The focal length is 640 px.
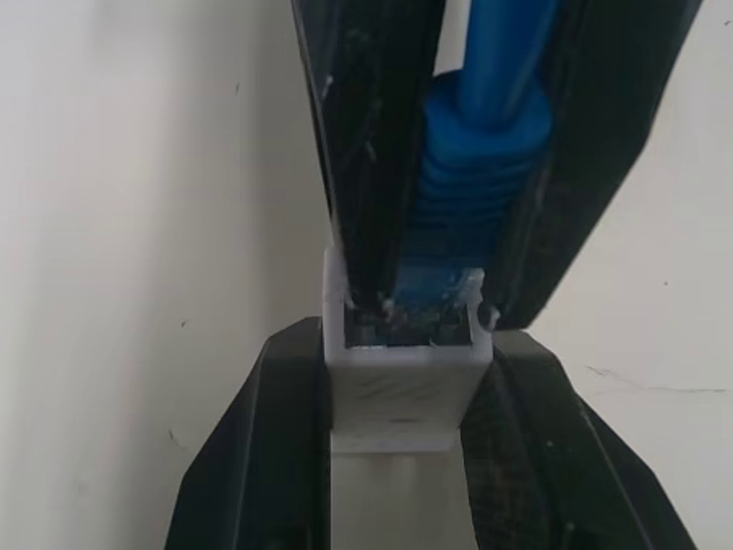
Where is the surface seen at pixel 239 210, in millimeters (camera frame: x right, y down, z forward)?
(-25, -13, 125)

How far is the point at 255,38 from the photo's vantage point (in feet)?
0.456

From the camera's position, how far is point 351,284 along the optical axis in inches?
2.67

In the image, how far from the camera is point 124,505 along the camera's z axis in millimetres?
107

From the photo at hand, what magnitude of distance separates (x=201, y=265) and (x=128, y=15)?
62 millimetres

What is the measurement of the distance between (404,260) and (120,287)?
0.238 ft

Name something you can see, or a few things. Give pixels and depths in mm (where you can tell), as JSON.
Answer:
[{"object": "white coupler", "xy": [406, 375], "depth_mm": 79}, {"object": "blue cable", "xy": [508, 36]}]

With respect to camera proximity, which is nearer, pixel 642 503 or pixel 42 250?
pixel 642 503

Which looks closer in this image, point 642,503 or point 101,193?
point 642,503

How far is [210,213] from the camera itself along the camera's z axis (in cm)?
12.5

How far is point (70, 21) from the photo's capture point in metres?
0.137

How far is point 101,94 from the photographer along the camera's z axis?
0.132 m

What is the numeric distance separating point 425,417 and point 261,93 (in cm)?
7.9

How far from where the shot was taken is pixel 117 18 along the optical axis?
0.138m

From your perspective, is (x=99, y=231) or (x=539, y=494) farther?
(x=99, y=231)

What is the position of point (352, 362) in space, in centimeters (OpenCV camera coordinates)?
(-0.2, 1.0, 7.6)

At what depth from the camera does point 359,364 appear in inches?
3.00
